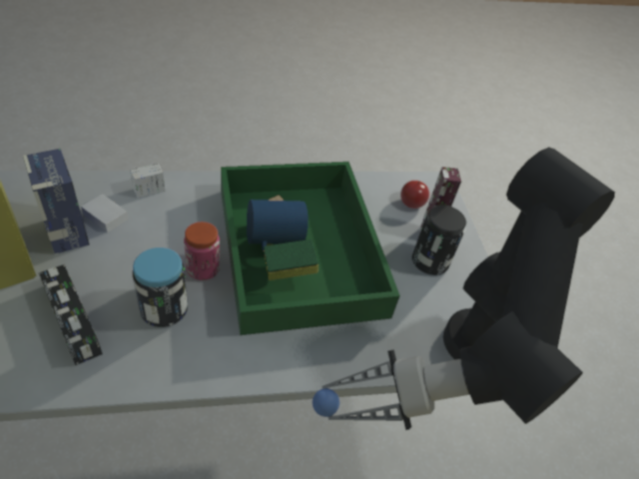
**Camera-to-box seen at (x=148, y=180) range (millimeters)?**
1217 millimetres

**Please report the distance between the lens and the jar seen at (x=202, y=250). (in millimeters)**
1034 millimetres

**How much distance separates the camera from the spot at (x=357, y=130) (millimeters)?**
2662 millimetres

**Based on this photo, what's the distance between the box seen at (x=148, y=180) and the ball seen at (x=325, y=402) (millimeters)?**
692 millimetres

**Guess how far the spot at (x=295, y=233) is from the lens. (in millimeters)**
1107 millimetres

